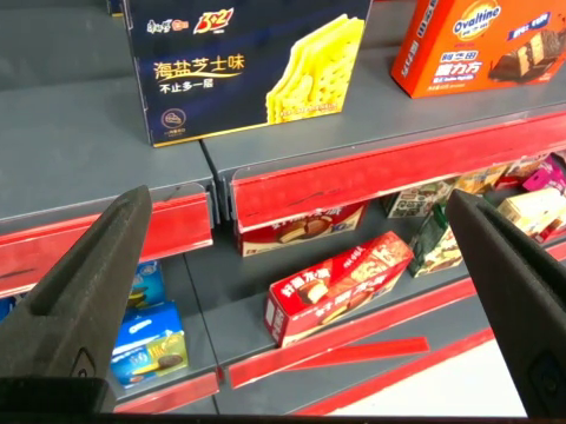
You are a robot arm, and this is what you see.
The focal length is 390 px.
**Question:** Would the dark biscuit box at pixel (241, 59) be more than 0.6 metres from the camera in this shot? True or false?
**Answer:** false

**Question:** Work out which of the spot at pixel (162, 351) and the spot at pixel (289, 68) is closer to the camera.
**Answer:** spot at pixel (289, 68)

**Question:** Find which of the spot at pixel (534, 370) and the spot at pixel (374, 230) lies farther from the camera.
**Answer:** spot at pixel (374, 230)

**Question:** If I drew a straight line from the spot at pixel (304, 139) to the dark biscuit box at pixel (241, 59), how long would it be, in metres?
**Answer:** 0.075

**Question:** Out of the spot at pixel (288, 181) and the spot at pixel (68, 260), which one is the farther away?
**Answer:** spot at pixel (288, 181)

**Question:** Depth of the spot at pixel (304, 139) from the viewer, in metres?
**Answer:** 0.290

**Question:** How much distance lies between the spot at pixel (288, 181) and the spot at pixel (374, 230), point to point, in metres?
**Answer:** 0.524

